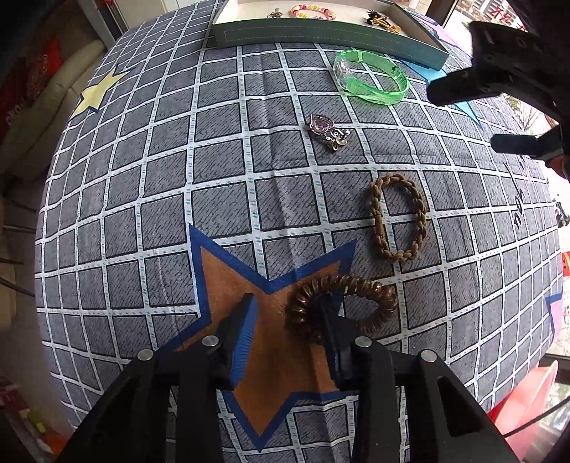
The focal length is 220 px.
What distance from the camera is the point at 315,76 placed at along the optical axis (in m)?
0.16

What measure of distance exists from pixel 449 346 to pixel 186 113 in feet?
0.93

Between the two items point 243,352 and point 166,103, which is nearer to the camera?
point 243,352

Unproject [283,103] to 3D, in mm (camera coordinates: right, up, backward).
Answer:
(-3, 112, -150)

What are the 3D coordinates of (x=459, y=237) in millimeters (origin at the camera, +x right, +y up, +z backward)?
(134, 4, -133)

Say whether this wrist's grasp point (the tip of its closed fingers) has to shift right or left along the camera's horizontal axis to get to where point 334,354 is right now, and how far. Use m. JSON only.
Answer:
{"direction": "right", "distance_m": 0.018}

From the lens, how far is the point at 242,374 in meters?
0.07

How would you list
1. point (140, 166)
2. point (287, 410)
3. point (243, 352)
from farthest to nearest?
point (140, 166)
point (287, 410)
point (243, 352)

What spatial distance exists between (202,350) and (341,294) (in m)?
0.09

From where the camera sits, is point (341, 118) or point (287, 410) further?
point (341, 118)

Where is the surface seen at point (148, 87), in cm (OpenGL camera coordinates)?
(-15.2, 17.1, -15.7)

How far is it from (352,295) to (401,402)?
0.10m

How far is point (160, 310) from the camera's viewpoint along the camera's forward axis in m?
0.12

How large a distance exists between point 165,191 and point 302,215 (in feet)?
0.32

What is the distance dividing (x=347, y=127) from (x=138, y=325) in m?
0.21

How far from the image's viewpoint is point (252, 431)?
11.0 centimetres

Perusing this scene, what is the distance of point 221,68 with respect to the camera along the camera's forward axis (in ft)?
0.51

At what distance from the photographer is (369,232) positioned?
0.435 ft

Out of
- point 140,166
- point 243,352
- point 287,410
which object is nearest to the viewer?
point 243,352

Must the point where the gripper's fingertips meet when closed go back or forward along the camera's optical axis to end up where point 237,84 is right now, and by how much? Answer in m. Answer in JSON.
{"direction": "forward", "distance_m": 0.023}

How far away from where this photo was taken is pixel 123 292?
124 millimetres

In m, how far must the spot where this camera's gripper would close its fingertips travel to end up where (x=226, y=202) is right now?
0.07

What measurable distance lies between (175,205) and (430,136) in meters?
0.21

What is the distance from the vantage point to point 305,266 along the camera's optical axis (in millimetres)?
129

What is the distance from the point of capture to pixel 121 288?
124mm

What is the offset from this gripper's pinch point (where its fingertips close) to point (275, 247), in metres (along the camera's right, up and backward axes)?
(-0.007, 0.032, 0.000)

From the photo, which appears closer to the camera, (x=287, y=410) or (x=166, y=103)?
(x=287, y=410)
